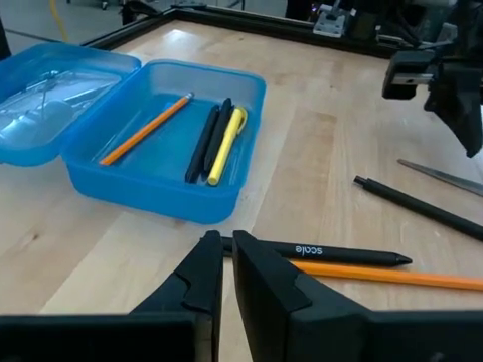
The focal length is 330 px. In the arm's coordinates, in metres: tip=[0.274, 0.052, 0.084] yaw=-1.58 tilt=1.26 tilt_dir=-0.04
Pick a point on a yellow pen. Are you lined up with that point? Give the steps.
Yellow pen: at (223, 146)
Spot straight below the gripper: (196, 360)
Gap right in the image ~ 0.022 m
Gap up in the image ~ 0.171 m
Image right, in the arm's axes = (cos(yaw), sin(yaw)) = (cos(-1.58), sin(-1.58)) = (-0.009, -1.000)
Image up, in the arm's axes = (-sin(yaw), cos(yaw)) = (1.000, -0.009)
Move = gap right * image right + gap up * image up = 0.022 * (-0.009, -1.000) + 0.171 * (1.000, -0.009) = (0.171, -0.024) m
Target = tip + move = (0.274, 0.052) + (0.171, -0.024) = (0.445, 0.028) m
Length of the move = sqrt(0.171**2 + (-0.024)**2) = 0.173 m
Lined up (within 0.02 m)? 0.173 >= 0.02, so no
